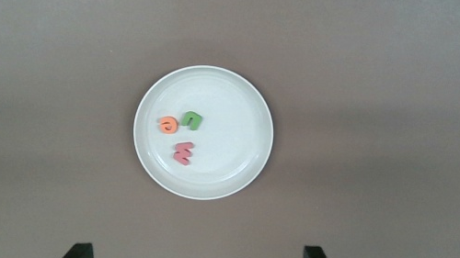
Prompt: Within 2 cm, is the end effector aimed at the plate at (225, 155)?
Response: no

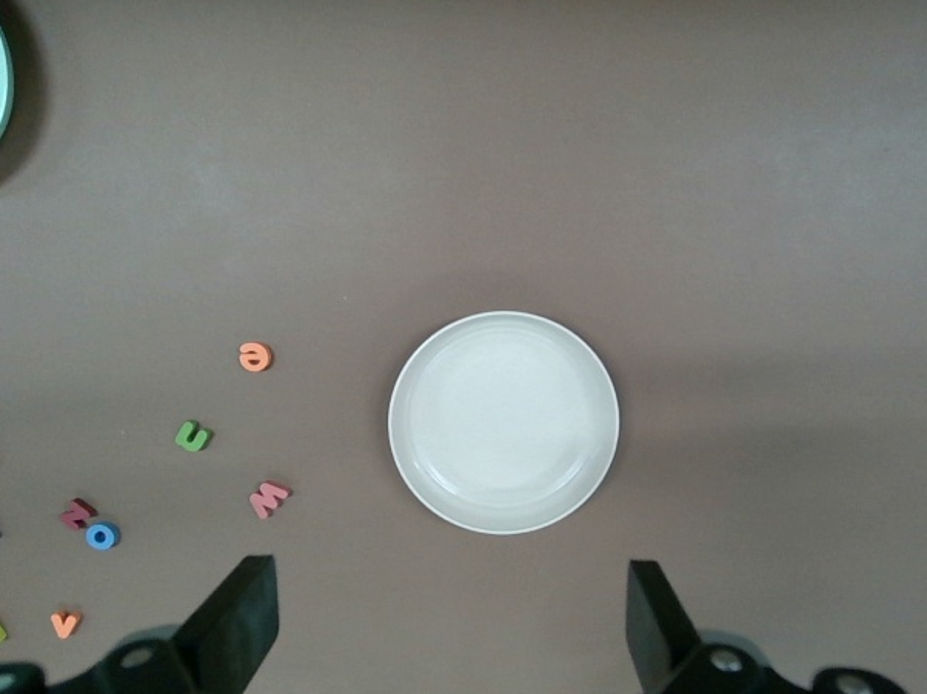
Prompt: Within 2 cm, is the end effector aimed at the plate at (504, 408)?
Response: no

